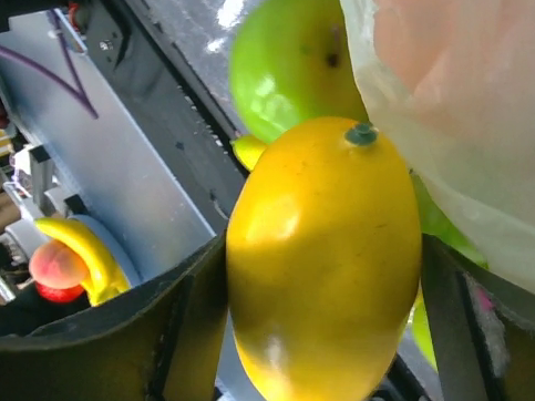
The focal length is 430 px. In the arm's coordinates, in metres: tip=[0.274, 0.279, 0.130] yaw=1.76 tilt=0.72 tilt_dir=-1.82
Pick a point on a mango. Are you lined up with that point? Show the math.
Mango: at (323, 260)
Spot straight below the gripper: (326, 244)
Offset right in the image ≈ 0.018 m
Offset up in the image ≈ 0.021 m, after correcting for the viewing angle (in raw pixels, the point is below the landing spot)
Image right, in the arm's axes = (cos(yaw), sin(yaw)) = (cos(1.76), sin(1.76)) = (-0.188, 0.982)
Image up, in the arm's axes = (-sin(yaw), cos(yaw)) = (-0.982, -0.188)
Move = offset right * image right + offset up * image up = 0.018 * (-0.188, 0.982) + 0.021 * (-0.982, -0.188) = (-0.024, 0.014) m
New position = tip + move = (0.274, 0.279) + (-0.024, 0.014) = (0.250, 0.293) m
Length of the move = sqrt((-0.024)^2 + 0.014^2) = 0.028 m
Lined up (within 0.02 m)? 0.028 >= 0.02, so no
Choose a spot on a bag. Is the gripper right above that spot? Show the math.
Bag: at (534, 83)
Spot straight below the gripper: (326, 244)
Offset right in the image ≈ 0.030 m
Offset up in the image ≈ 0.034 m
Image right, in the arm's axes = (cos(yaw), sin(yaw)) = (cos(1.76), sin(1.76)) = (-0.188, 0.982)
Image up, in the arm's axes = (-sin(yaw), cos(yaw)) = (-0.982, -0.188)
Move = offset right * image right + offset up * image up = 0.030 * (-0.188, 0.982) + 0.034 * (-0.982, -0.188) = (-0.039, 0.023) m
New position = tip + move = (0.274, 0.279) + (-0.039, 0.023) = (0.235, 0.302) m
Length of the move = sqrt((-0.039)^2 + 0.023^2) = 0.045 m
Lined up (within 0.02 m)? 0.045 >= 0.02, so no
